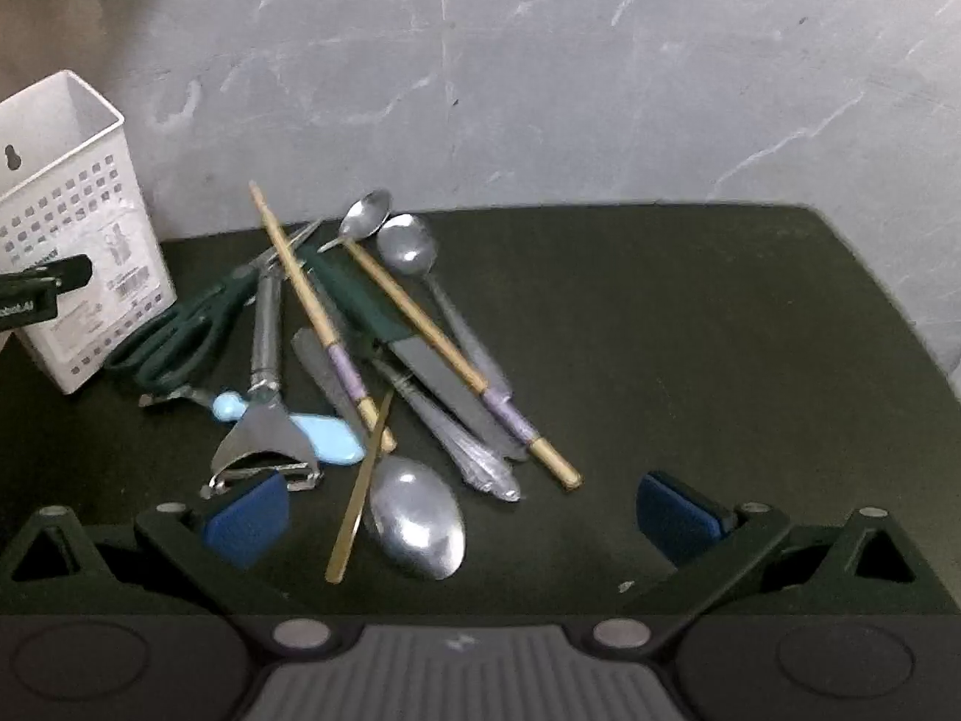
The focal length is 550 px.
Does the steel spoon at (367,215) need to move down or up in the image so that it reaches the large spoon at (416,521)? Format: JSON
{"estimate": "down"}
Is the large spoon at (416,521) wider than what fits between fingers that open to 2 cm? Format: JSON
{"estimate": true}
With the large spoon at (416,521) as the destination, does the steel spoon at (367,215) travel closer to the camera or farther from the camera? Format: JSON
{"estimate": "closer"}
